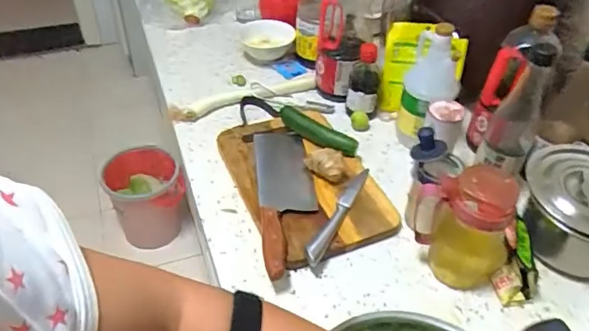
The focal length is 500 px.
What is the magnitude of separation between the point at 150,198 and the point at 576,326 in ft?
3.928

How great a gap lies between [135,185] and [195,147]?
2.637ft

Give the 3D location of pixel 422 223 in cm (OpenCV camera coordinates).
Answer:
(17.8, 8.1, 68.9)

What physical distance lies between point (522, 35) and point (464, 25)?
0.231m

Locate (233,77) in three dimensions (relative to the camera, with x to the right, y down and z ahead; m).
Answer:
(-0.123, -0.178, 1.005)

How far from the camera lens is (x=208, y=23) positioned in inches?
43.38

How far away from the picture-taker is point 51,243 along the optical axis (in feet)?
0.844

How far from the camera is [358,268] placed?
2.241 ft

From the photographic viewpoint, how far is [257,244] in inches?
27.83

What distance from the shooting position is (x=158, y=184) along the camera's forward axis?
5.236 feet

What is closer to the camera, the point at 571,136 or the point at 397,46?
the point at 571,136

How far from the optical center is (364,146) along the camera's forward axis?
2.814 ft

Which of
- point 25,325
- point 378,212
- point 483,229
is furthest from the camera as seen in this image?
point 378,212

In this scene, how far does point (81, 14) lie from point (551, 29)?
2472mm

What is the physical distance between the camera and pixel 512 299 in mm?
647

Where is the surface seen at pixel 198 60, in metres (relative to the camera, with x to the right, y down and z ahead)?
(-0.202, -0.221, 1.047)

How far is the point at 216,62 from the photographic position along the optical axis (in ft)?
3.465

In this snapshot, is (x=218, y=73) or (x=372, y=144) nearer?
(x=372, y=144)

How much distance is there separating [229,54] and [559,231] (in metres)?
0.711

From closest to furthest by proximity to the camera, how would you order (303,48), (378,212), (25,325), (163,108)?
(25,325) → (378,212) → (303,48) → (163,108)

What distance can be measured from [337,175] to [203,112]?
0.972 ft

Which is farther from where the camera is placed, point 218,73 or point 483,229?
point 218,73

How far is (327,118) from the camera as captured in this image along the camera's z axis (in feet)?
3.071
